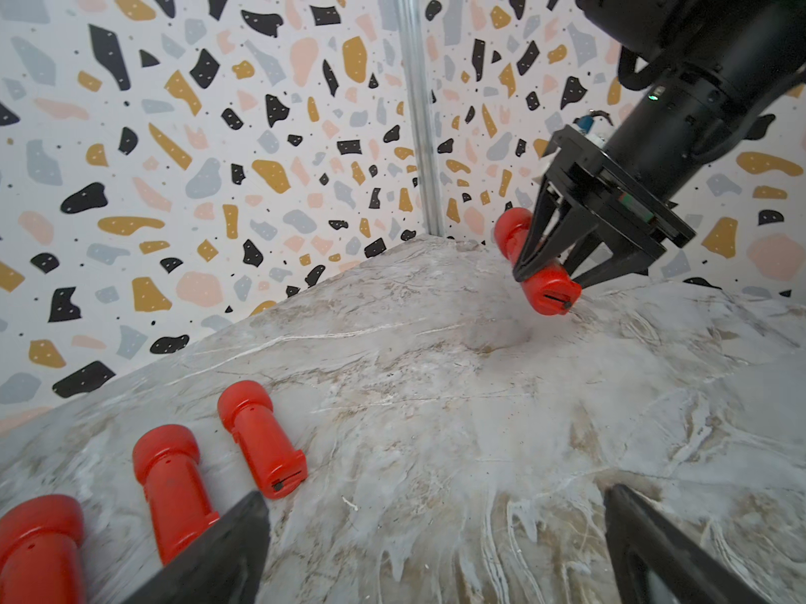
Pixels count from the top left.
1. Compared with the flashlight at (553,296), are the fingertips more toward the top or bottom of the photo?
bottom
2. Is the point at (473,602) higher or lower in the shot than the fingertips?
lower
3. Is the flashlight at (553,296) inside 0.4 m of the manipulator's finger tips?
yes
